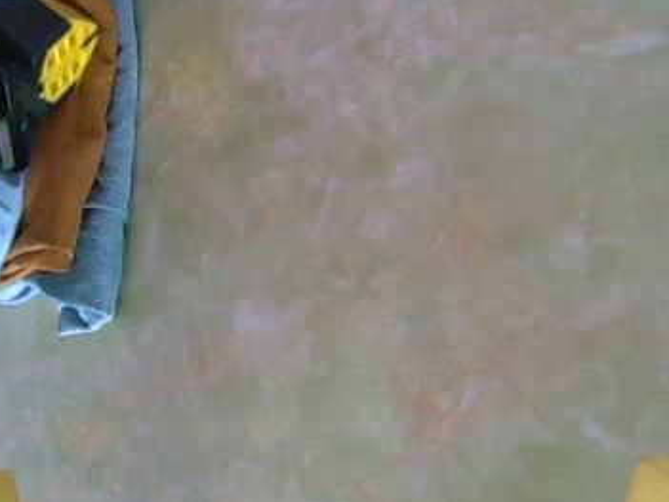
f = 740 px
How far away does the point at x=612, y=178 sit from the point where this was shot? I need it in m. 0.250 m
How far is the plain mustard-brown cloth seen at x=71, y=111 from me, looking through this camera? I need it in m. 0.436 m
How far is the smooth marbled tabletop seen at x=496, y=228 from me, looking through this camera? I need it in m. 0.279 m
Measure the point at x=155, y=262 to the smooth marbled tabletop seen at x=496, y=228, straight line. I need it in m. 0.229 m
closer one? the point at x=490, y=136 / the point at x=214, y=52 the point at x=490, y=136
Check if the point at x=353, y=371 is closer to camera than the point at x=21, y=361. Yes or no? yes
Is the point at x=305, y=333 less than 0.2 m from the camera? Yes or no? no
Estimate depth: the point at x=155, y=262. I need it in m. 0.436 m
